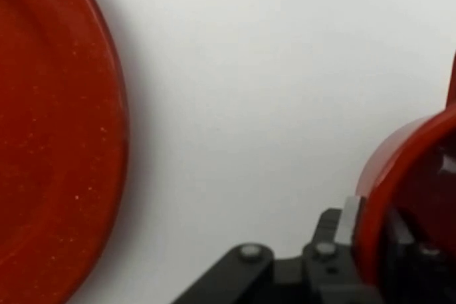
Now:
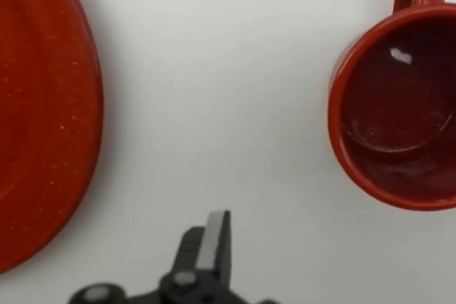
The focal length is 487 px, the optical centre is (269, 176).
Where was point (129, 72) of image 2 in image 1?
[163, 147]
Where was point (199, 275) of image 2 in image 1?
on the gripper
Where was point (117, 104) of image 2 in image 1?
[143, 180]
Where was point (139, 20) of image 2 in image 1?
[183, 93]
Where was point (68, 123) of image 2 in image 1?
[84, 194]
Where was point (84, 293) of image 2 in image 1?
on the gripper
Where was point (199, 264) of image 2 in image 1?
on the gripper
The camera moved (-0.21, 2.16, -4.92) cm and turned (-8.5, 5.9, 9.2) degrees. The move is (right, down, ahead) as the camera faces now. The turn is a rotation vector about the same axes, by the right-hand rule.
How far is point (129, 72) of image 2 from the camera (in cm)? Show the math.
In image 1: (163, 147)
Lens distortion: small
Without the rotation = (163, 147) rotated by (8.5, -5.9, -9.2) degrees = (97, 94)
Disparity in x = 97 − 129 = -32 px
Pixels from centre = 97 − 269 = -172 px
Depth = (focal length × move right − pixels from centre × move ahead) / disparity = (487 × (-0.21) − (-172) × (-4.92)) / (-32) = (-102.27 − 846.24) / (-32) = -948.51 / (-32) = 29.6 cm
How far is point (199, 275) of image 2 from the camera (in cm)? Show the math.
In image 1: it moves with the camera, so can't triangulate
Depth ≈ 11.8 cm
